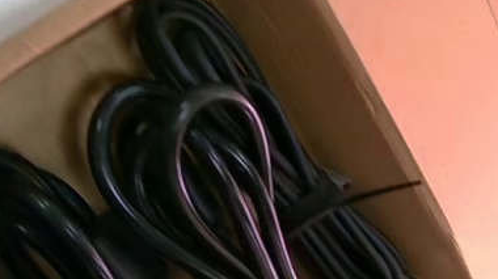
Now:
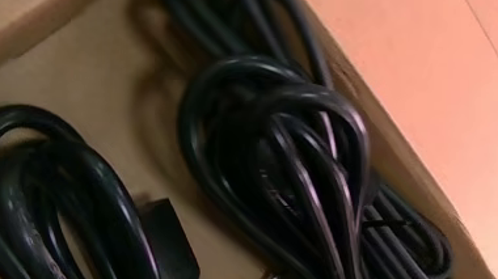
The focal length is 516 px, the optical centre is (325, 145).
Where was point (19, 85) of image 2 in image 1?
[67, 66]
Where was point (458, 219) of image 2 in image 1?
[453, 237]
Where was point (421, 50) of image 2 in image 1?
[443, 70]
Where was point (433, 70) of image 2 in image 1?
[451, 90]
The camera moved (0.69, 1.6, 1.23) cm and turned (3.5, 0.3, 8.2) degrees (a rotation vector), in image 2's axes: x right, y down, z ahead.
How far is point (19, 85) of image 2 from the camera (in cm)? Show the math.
In image 1: (67, 66)
Lens distortion: small
Corrected for the turn = (67, 66) rotated by (-3.5, -0.3, -8.2) degrees = (59, 135)
Parallax in y = 135 − 85 = 50 px
Pixels from centre = 135 − 145 = -10 px
Depth = (focal length × move down − pixels from centre × move ahead) / parallax = (516 × 1.6 − (-10) × 1.23) / 50 = (825.6 − (-12.3)) / 50 = 837.9 / 50 = 16.8 cm
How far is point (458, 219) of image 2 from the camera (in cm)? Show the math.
In image 1: (453, 237)
Lens distortion: small
Corrected for the turn = (453, 237) rotated by (-3.5, -0.3, -8.2) degrees = (466, 250)
Parallax in y = 250 − 219 = 31 px
Pixels from centre = 250 − 145 = 105 px
Depth = (focal length × move down − pixels from centre × move ahead) / parallax = (516 × 1.6 − 105 × 1.23) / 31 = (825.6 − 129.15) / 31 = 696.45 / 31 = 22.5 cm
